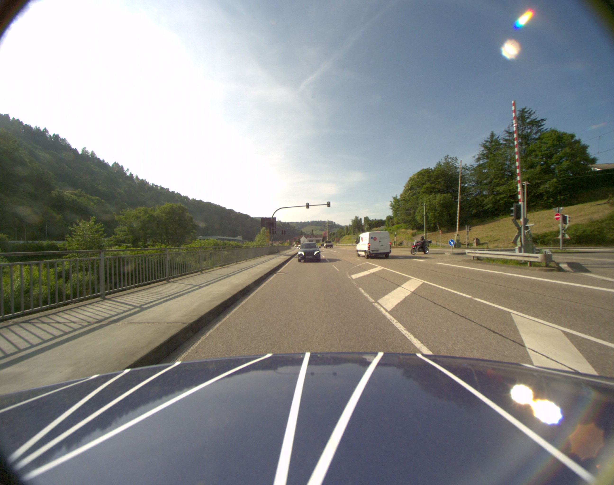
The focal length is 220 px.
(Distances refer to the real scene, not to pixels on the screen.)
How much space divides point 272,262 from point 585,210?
44.4 metres

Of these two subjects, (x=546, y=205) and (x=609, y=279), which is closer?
(x=609, y=279)

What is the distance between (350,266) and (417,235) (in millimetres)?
45960

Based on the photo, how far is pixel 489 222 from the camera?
41.5 metres

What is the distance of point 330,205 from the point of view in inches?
1201

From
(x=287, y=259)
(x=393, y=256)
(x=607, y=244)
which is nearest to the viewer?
(x=393, y=256)

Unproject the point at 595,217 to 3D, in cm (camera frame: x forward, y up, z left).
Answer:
(2739, 353, -3654)

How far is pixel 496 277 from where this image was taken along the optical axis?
27.0 feet

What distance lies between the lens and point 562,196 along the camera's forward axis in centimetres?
3749

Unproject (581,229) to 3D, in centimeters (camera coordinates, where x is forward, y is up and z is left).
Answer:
(2563, 184, -3247)

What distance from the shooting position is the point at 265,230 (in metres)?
30.9

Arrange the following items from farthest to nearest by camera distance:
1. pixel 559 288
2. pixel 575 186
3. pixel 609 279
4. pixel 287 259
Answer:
pixel 575 186 > pixel 287 259 > pixel 609 279 > pixel 559 288

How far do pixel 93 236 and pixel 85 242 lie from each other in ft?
10.4

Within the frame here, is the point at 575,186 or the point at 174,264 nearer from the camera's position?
the point at 174,264

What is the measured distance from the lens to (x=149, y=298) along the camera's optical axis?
6020 millimetres

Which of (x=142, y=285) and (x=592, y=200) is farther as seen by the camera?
(x=592, y=200)

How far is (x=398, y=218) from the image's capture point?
6405 cm

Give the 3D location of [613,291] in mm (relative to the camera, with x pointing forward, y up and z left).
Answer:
(5700, -1236, -8073)

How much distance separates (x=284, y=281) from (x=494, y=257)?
10.7m

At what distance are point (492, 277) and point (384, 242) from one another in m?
8.43

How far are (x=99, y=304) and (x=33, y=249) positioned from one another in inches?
2995

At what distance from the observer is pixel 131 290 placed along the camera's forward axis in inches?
242

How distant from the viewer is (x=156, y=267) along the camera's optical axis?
285 inches
